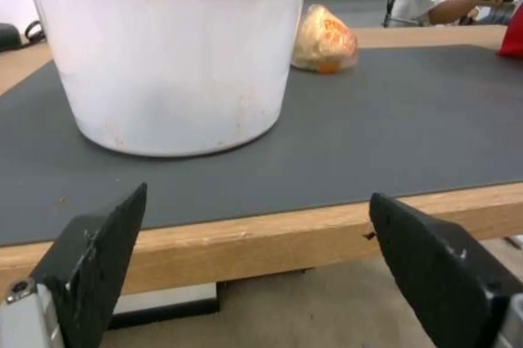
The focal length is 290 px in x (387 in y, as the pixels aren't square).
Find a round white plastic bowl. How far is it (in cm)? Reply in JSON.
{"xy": [173, 69], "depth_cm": 18.2}
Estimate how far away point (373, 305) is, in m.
1.172
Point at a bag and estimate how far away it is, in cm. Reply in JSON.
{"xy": [325, 44], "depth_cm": 38.6}
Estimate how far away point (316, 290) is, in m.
1.213
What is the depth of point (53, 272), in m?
0.079
